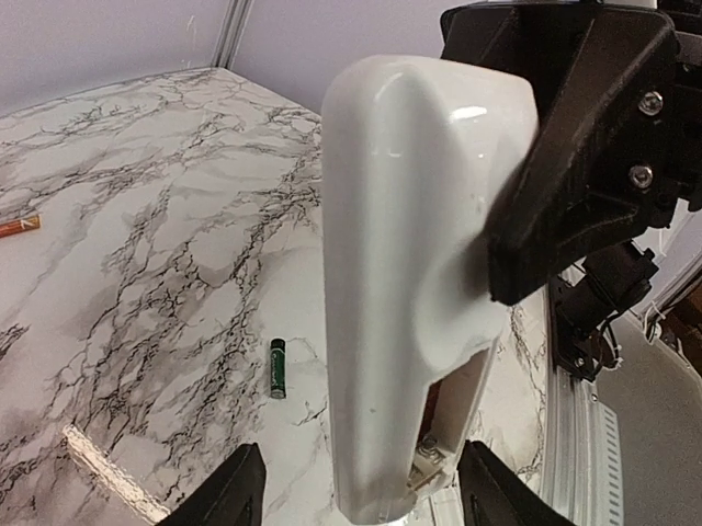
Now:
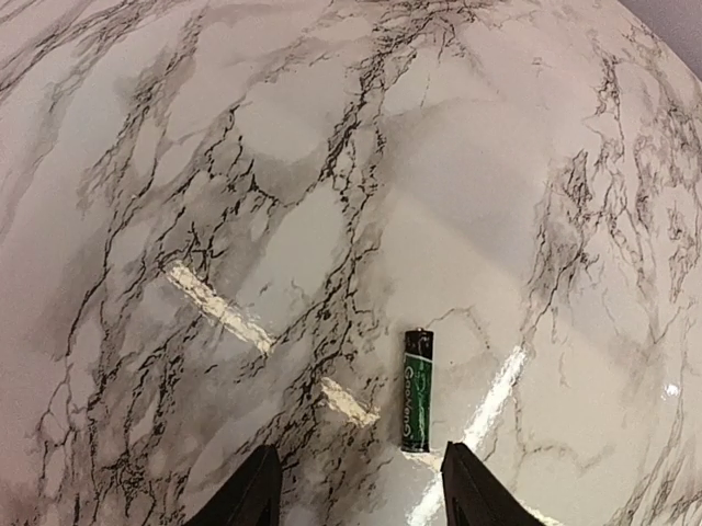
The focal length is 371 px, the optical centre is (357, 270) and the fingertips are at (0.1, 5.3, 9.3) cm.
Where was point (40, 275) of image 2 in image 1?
[74, 298]
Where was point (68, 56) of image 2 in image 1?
[89, 191]
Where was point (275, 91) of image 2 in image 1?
[208, 236]
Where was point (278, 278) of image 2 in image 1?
[208, 316]
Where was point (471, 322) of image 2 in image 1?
[305, 344]
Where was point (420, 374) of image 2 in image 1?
[278, 358]
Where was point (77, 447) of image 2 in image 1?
[83, 386]
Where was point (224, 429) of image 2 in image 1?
[176, 379]
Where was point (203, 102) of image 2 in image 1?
[172, 236]
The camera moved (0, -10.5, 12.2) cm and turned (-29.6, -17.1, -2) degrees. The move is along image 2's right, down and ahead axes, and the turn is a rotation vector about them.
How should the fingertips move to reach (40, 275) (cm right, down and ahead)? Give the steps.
Match in image 1: (74, 298)
Lens distortion: too large to triangulate
Depth ≈ 11.2 cm
Right of the camera ≈ -12.9 cm
Down from the camera ≈ 0.2 cm
Offset = (right, down, depth) − fingertips = (-12.9, 0.2, 11.2) − (0.1, 5.3, 9.3) = (-13.0, -5.1, 1.9) cm
Between the fingers? no
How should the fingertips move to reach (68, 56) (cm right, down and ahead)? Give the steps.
Match in image 1: (89, 191)
Lens distortion: too large to triangulate
Depth ≈ 13.8 cm
Right of the camera ≈ -16.1 cm
Down from the camera ≈ -11.9 cm
Offset = (right, down, depth) − fingertips = (-16.1, -11.9, 13.8) − (0.1, 5.3, 9.3) = (-16.2, -17.2, 4.5) cm
Between the fingers? no
